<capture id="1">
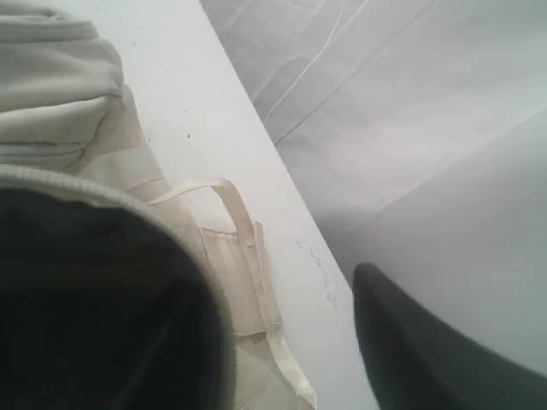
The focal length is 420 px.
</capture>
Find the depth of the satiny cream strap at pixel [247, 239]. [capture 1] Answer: 44.4 centimeters
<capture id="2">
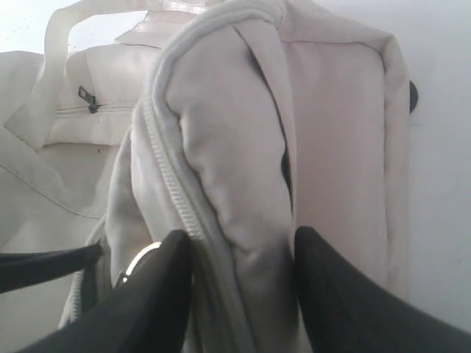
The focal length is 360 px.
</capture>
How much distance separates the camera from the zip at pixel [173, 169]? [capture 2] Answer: 12.0 centimeters
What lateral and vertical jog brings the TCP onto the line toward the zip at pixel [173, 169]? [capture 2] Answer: left 2.2 centimeters, then up 2.9 centimeters
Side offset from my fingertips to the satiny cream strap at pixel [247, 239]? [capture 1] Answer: left 2.4 centimeters
